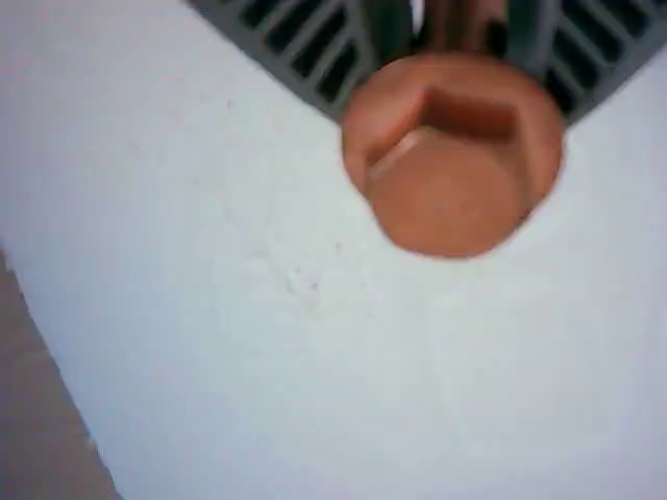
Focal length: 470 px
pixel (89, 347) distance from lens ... 22.5 cm
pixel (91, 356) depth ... 22.4 cm
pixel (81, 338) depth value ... 22.5 cm
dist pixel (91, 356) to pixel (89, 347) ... 0.5 cm
